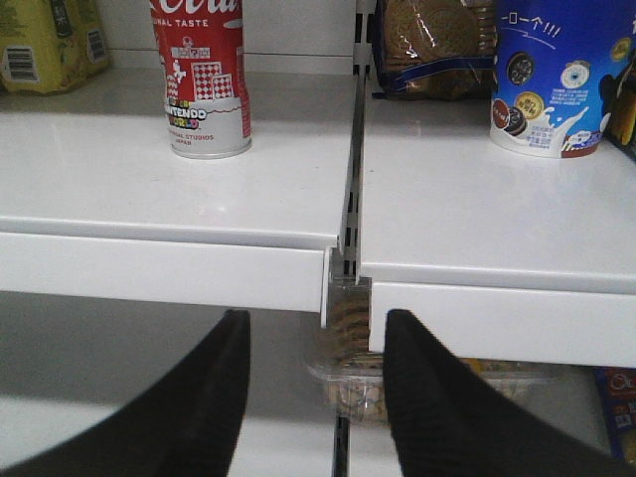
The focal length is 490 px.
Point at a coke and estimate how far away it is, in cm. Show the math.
Pixel: (202, 84)
Edges: (165, 80), (243, 75)
Span in pixels = sqrt((243 - 165)^2 + (80 - 75)^2) = 78 px
Actual span: about 4.6 cm
Depth = focal length * actual span / span in pixels = 490 * 4.6 / 78 = 28.9 cm
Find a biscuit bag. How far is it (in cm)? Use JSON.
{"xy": [433, 45], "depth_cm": 39.5}
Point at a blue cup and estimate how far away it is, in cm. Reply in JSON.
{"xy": [551, 80], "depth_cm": 28.0}
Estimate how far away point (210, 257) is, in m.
0.222
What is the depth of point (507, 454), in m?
0.062
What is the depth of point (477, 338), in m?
0.194
